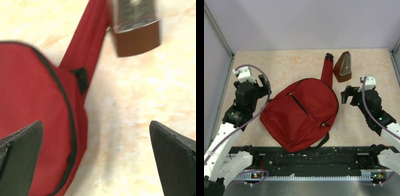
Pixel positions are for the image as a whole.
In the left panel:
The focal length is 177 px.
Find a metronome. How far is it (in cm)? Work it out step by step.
Location: (136, 28)
Edges: (110, 28), (159, 26)
Apparent span = √((159 - 110)² + (28 - 26)²) = 49 px
True span ≈ 8.7 cm
Distance = focal length × true span / apparent span = 177 × 8.7 / 49 = 31.4 cm
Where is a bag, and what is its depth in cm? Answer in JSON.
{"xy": [9, 89], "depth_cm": 27.4}
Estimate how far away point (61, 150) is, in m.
0.23
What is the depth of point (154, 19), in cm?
30.2
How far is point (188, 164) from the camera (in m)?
0.08
